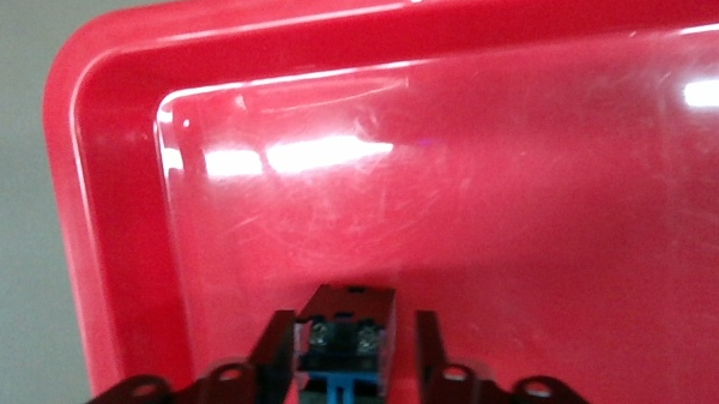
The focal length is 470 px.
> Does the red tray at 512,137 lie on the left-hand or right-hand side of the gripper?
Right
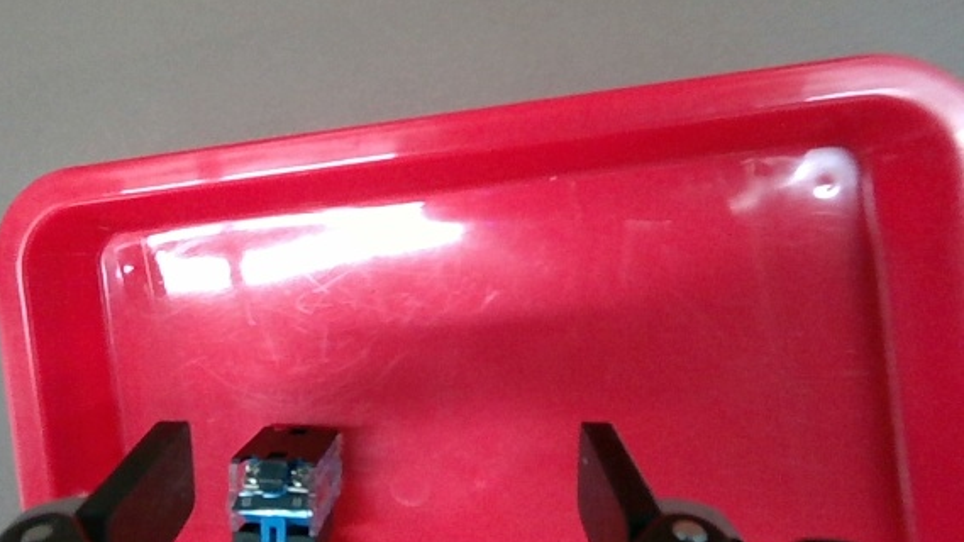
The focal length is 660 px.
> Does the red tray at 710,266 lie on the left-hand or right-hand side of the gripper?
Right
